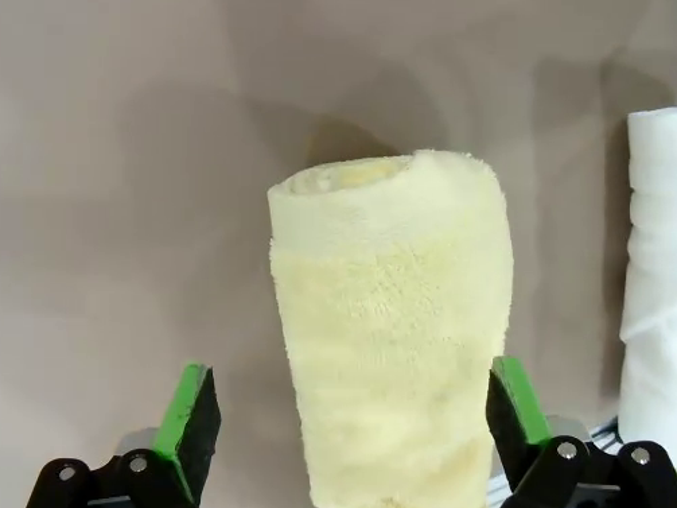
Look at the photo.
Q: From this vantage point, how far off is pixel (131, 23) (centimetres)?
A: 15.1 cm.
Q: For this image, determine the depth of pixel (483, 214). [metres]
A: 0.149 m.
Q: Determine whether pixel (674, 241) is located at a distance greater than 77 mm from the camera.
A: Yes.
